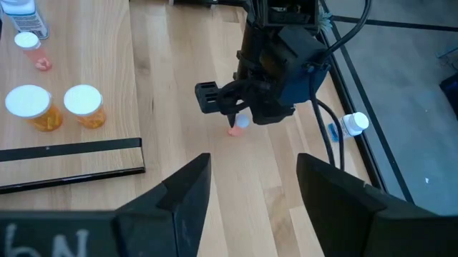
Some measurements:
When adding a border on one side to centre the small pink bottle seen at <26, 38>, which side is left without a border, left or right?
right
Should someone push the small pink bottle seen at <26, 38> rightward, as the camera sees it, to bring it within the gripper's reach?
yes
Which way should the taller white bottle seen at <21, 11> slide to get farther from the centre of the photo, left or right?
left
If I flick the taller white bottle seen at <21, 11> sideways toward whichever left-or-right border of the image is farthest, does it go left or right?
right
